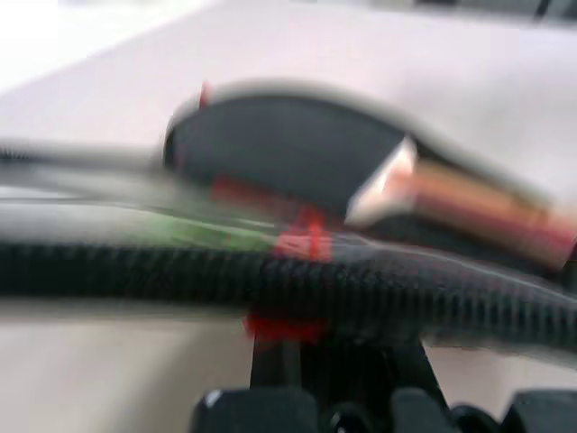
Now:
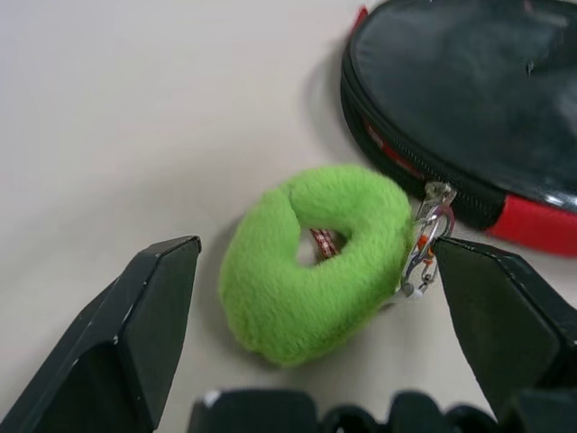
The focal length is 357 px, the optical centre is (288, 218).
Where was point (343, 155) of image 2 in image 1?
hidden
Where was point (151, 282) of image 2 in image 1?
on the gripper
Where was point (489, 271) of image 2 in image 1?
on the gripper
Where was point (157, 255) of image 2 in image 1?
on the gripper
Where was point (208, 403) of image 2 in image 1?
on the gripper
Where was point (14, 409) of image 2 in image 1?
on the gripper
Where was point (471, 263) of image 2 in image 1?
on the gripper
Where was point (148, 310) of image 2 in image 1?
on the gripper
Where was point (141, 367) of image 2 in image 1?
on the gripper
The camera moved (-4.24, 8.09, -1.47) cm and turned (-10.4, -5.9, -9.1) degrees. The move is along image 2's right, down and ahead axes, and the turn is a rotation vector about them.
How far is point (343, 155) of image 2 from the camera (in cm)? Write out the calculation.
In image 1: hidden, so can't triangulate
Estimated depth ≈ 17.2 cm
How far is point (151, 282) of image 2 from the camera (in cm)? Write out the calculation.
In image 1: it moves with the camera, so can't triangulate
Estimated depth ≈ 6.9 cm
